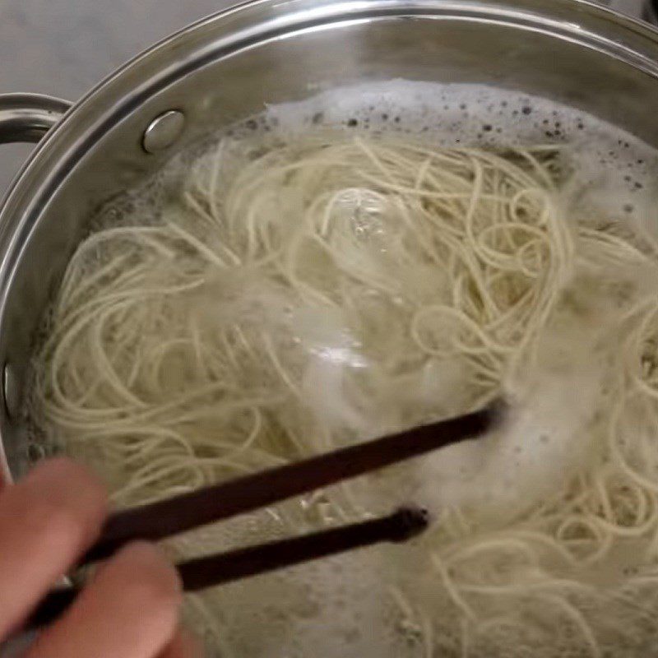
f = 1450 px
- For this photo, is the metal rivet near [163, 131] or the pair of chopsticks closer to the camera?
- The pair of chopsticks
- Estimate the actual length of the metal rivet near [163, 131]. Measure in cm.
- About 2.0 cm
